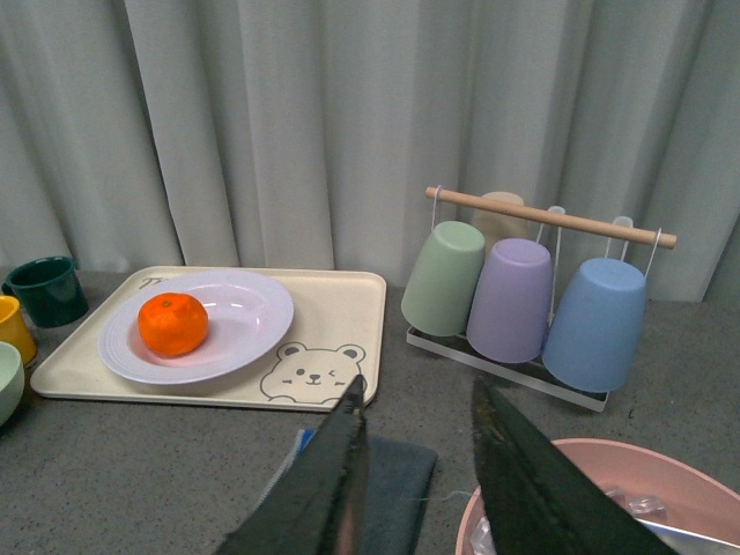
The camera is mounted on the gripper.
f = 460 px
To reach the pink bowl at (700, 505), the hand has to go right.
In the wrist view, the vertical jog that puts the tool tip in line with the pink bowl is eight inches down.
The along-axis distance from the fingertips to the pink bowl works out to four inches.
